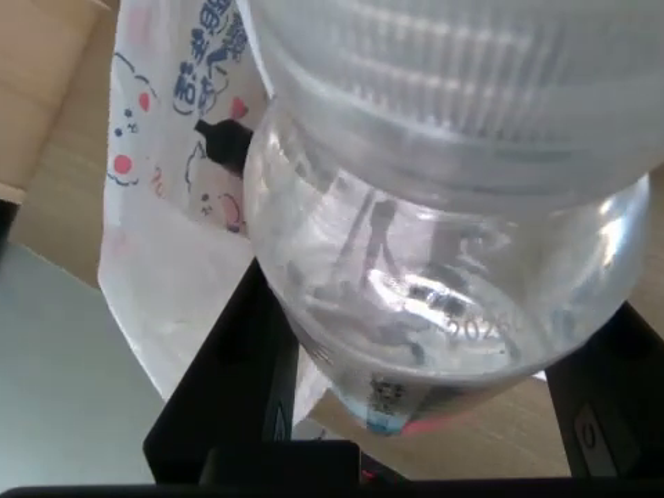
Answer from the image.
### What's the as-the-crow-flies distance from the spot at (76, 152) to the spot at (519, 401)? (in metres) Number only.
0.57

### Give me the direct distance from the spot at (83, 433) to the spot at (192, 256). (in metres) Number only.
1.42

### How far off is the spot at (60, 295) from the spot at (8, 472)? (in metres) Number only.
0.58

